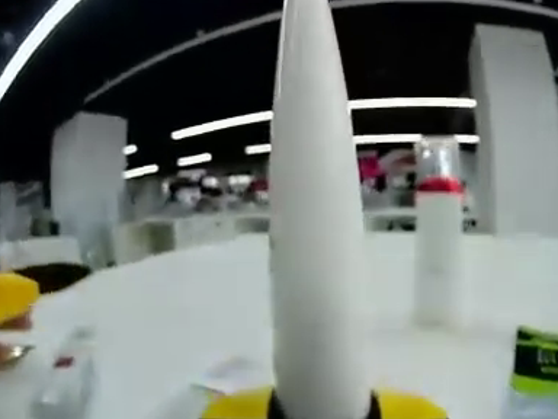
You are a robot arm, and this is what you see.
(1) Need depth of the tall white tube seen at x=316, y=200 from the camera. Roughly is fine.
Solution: 9 centimeters.
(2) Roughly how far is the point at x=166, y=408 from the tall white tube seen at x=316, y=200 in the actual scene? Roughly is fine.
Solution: 16 centimeters.
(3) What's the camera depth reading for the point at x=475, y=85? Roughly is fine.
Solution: 247 centimeters.
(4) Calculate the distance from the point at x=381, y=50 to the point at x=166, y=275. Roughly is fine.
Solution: 356 centimeters.
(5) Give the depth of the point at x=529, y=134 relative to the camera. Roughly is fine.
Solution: 192 centimeters.
